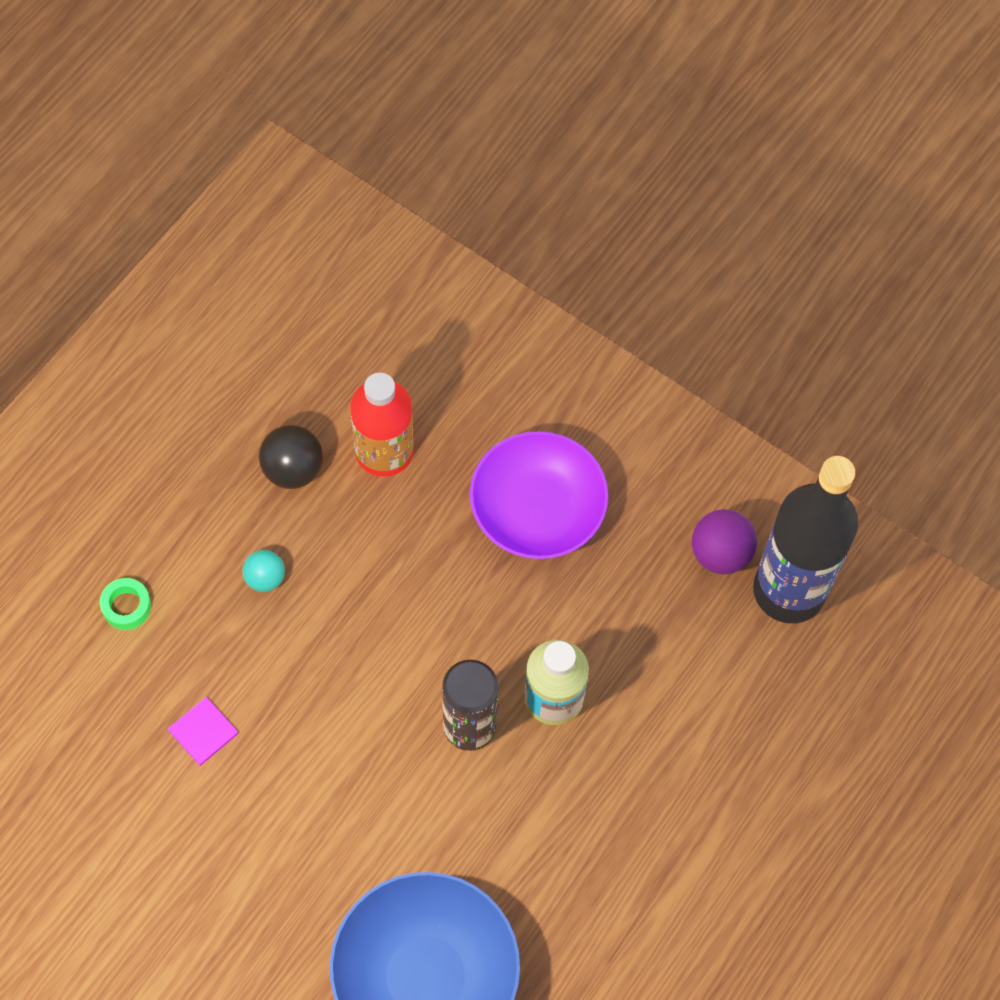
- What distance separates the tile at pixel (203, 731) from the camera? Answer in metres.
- Roughly 2.11m.
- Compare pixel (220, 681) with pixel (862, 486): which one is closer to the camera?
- The nearer one is pixel (220, 681).
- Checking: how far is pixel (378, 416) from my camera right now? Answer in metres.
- Estimated at 2.12m.
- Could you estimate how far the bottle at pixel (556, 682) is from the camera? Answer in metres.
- It's 2.03m away.
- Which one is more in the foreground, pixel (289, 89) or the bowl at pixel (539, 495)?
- Pretty sure it's the bowl at pixel (539, 495).
